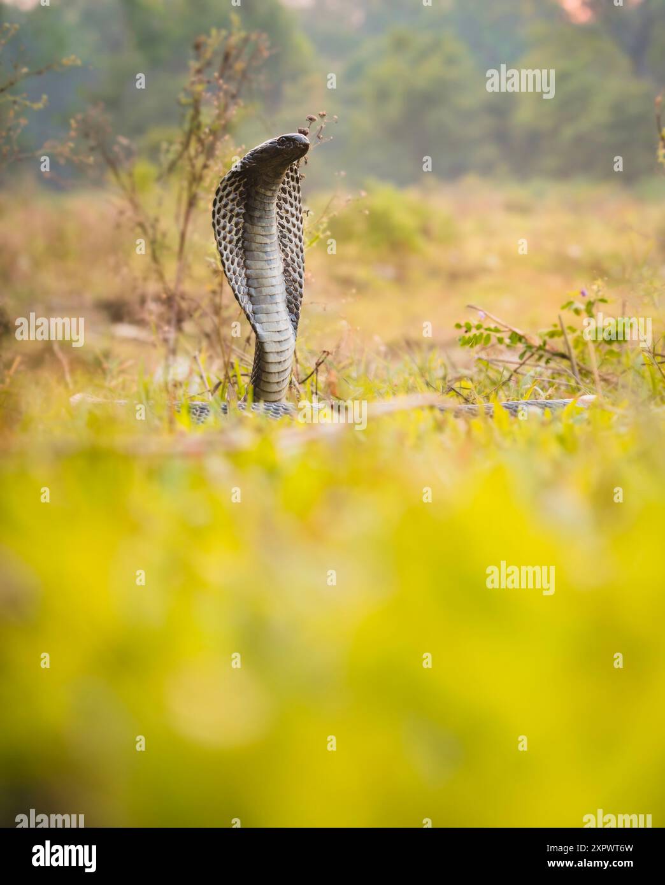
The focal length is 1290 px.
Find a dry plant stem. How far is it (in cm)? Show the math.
Location: (536, 342)
Endpoints: (467, 304), (608, 379)
Size in pixels = √((608 − 467)² + (379 − 304)²) = 160 px
Physical size ≈ 20.0 cm
Distance from the camera = focal length × physical size ÷ size in pixels = 1290 × 20.0 ÷ 160 = 161.2 cm
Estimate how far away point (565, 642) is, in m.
0.792
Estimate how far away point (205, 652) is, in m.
0.795
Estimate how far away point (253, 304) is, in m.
1.563
